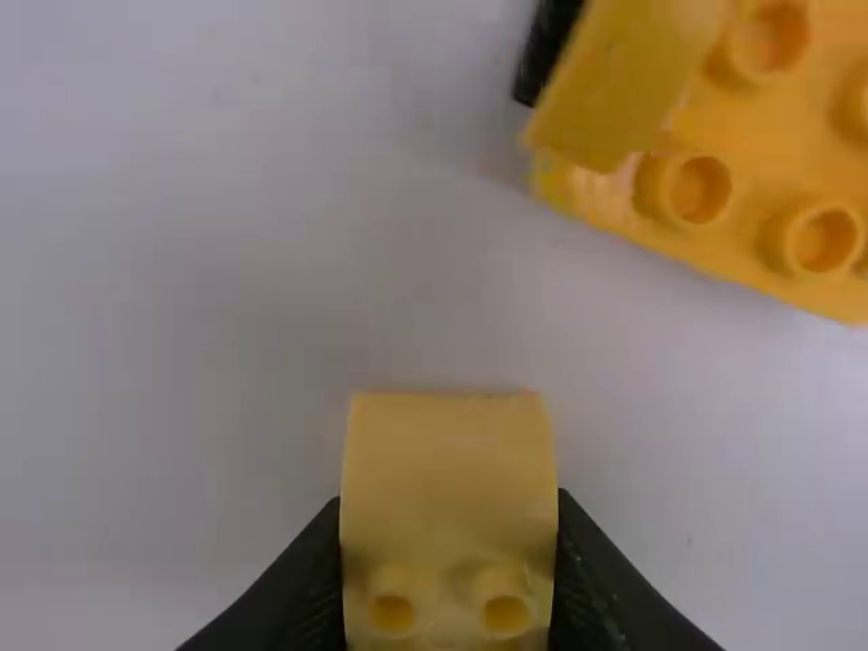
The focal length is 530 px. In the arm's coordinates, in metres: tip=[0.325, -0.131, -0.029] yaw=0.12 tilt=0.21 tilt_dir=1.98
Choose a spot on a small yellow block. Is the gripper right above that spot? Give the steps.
Small yellow block: at (448, 475)
Going straight down, the gripper lands at: (448, 522)
Gap right in the picture ≈ 0.001 m
Gap up in the picture ≈ 0.018 m
Picture right, in the arm's axes = (cos(yaw), sin(yaw)) = (cos(0.12), sin(0.12)) = (0.993, 0.120)
Picture up, in the arm's axes = (-sin(yaw), cos(yaw)) = (-0.120, 0.993)
Move = gap right × picture right + gap up × picture up = 0.001 × (0.993, 0.120) + 0.018 × (-0.120, 0.993) = (-0.001, 0.018) m
Goal = tip + move = (0.325, -0.131) + (-0.001, 0.018) = (0.324, -0.113) m
Length of the move = √((-0.001)² + 0.018²) = 0.018 m
Lined up (within 0.02 m)? 0.018 < 0.02, so yes
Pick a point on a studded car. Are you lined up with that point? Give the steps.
Studded car: at (761, 178)
Going straight down, the gripper lands at: (448, 522)
Gap right in the picture ≈ 0.038 m
Gap up in the picture ≈ 0.059 m
Picture right, in the arm's axes = (cos(yaw), sin(yaw)) = (cos(0.12), sin(0.12)) = (0.993, 0.120)
Picture up, in the arm's axes = (-sin(yaw), cos(yaw)) = (-0.120, 0.993)
Move = gap right × picture right + gap up × picture up = 0.038 × (0.993, 0.120) + 0.059 × (-0.120, 0.993) = (0.031, 0.063) m
Goal = tip + move = (0.325, -0.131) + (0.031, 0.063) = (0.356, -0.068) m
Length of the move = √(0.031² + 0.063²) = 0.070 m
Lined up (within 0.02 m)? 0.070 ≥ 0.02, so no
